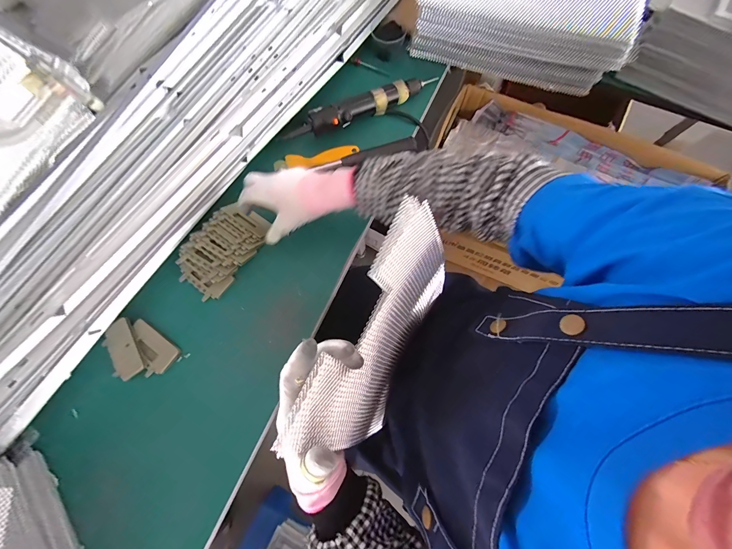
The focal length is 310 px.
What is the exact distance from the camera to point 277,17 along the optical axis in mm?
517

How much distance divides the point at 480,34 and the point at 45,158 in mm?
655

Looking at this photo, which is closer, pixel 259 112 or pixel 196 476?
pixel 259 112

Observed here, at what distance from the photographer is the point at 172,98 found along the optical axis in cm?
47.5

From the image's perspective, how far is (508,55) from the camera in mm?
535

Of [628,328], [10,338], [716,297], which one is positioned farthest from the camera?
[10,338]

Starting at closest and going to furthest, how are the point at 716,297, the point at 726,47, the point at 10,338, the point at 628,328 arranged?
the point at 716,297
the point at 628,328
the point at 10,338
the point at 726,47

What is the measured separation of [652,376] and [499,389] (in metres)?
0.101

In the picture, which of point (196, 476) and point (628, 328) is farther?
point (196, 476)

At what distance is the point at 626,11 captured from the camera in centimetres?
48.0

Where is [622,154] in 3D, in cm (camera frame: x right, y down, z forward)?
(56.7, -26.6, 68.6)

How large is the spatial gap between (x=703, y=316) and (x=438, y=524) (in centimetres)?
22.9

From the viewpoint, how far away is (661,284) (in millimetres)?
188

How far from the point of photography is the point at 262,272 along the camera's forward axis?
0.503 m

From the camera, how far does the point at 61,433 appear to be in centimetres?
46.9

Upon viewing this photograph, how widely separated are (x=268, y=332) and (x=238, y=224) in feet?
0.581

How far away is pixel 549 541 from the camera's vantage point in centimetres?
17.9

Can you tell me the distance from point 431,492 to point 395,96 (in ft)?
1.881

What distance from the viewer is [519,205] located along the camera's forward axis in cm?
33.2

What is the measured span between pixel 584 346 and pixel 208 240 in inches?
19.16

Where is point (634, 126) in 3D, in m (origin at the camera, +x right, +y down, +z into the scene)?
(0.638, -0.352, 0.735)

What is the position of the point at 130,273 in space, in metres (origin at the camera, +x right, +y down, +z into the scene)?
(-0.348, -0.002, 0.457)

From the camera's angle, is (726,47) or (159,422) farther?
(159,422)
